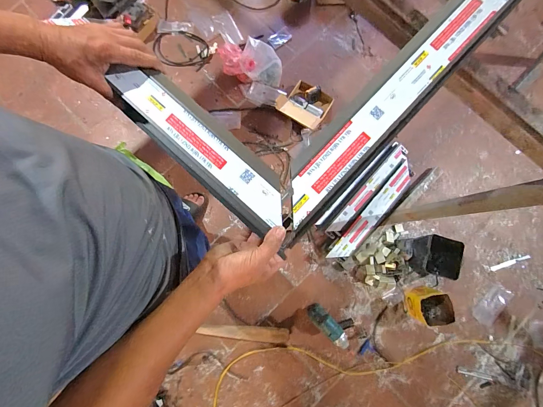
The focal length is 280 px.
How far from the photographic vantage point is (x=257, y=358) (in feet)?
4.01

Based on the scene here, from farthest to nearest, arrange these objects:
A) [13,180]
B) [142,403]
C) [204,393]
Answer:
[204,393] > [142,403] > [13,180]

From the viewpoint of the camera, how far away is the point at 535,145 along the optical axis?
19.65 inches

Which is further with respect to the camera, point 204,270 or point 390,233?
point 390,233

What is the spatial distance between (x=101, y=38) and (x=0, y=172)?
0.28m

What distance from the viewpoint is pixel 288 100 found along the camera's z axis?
52.58 inches

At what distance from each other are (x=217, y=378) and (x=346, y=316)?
619 millimetres

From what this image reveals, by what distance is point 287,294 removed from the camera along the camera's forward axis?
125.9 cm

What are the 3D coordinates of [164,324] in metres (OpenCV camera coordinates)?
(-0.134, 0.152, 0.354)

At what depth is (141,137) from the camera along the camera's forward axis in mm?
1333

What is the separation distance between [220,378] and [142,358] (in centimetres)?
105.5

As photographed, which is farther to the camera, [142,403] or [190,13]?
[190,13]

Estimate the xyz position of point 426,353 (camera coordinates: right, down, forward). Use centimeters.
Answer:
(66.7, 64.4, 120.9)

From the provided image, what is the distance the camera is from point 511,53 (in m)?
1.43

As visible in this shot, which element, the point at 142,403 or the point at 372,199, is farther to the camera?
the point at 372,199

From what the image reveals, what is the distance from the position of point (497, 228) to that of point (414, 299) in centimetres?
53.0

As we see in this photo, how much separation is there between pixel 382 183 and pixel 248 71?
0.78m

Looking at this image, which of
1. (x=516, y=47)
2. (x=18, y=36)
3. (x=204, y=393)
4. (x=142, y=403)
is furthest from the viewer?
(x=516, y=47)

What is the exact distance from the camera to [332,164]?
1.411ft

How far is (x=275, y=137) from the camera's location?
4.498 feet

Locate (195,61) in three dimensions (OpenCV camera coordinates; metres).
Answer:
(-0.374, -0.701, 1.392)

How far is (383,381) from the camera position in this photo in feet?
3.94

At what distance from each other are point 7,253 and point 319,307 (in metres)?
1.17
